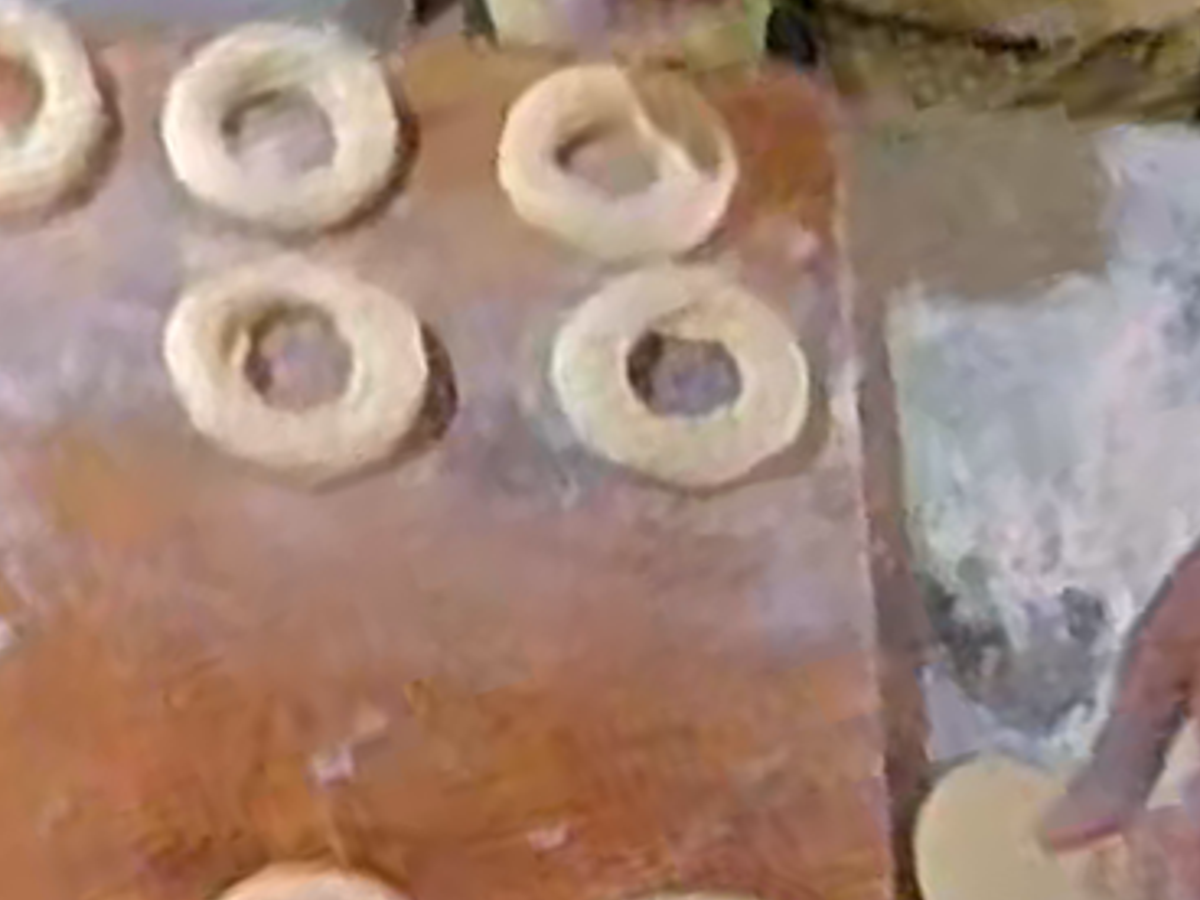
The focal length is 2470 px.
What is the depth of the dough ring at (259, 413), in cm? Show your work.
Opposite edges: (163, 363), (432, 363)
True span ≈ 8.1 cm
Span in pixels = 432 − 163 = 269 px
Depth = focal length × true span / span in pixels = 2470 × 8.1 / 269 = 74.4 cm
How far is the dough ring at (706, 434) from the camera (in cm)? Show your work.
Opposite edges: (549, 376), (811, 376)
True span ≈ 8.1 cm
Span in pixels = 811 − 549 = 262 px
Depth = focal length × true span / span in pixels = 2470 × 8.1 / 262 = 76.4 cm
